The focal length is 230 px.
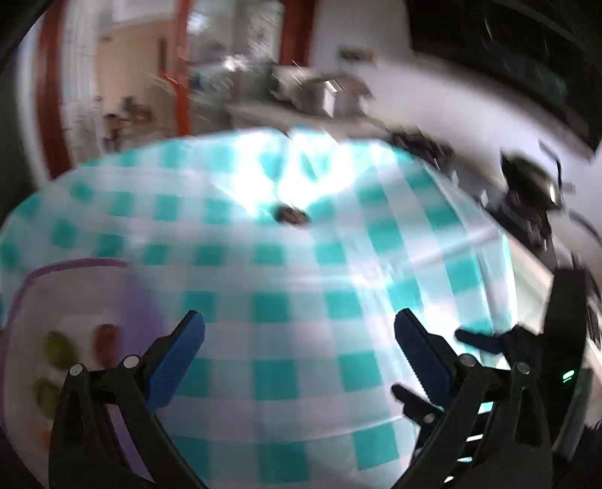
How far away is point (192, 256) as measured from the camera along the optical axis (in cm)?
39.6

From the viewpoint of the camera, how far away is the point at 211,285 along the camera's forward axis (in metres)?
0.356

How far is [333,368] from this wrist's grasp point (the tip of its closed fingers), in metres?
0.199

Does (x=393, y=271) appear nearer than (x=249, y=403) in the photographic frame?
No

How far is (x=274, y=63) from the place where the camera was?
1.154 m

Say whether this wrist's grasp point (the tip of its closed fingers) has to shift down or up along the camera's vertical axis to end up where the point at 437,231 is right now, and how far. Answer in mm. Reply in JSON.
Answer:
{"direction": "up", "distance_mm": 63}

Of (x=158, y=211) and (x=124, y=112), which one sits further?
(x=124, y=112)

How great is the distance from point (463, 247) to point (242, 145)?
0.448 m

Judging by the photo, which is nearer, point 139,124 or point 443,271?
point 443,271

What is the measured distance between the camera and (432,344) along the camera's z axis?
76 millimetres

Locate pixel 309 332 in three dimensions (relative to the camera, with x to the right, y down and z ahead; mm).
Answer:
(14, 121, 317)

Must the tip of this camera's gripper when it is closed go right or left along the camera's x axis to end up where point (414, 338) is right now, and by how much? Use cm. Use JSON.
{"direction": "right", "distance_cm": 5.0}

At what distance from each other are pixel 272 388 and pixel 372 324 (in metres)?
0.178

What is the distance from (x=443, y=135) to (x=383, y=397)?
42.60 inches

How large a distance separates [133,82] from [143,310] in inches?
220.12

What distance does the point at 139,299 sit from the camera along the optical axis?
268mm

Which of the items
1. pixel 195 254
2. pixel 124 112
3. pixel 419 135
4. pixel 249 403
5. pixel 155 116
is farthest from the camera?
pixel 124 112

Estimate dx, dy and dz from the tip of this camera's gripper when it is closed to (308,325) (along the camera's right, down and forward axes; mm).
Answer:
(12, 78, 194)

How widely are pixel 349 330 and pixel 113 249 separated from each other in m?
0.449

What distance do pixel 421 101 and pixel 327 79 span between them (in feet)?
1.525

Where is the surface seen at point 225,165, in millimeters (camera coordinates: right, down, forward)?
(-151, -166, 430)

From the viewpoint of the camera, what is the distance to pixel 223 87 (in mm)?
1286

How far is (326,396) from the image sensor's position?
0.248 metres

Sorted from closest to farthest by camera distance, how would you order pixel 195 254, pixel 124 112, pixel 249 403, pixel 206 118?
pixel 249 403, pixel 195 254, pixel 206 118, pixel 124 112

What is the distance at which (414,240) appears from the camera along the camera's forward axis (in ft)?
1.193

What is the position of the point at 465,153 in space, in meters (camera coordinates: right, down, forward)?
(0.754, -0.431, 0.794)

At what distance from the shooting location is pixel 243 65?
3.770 ft
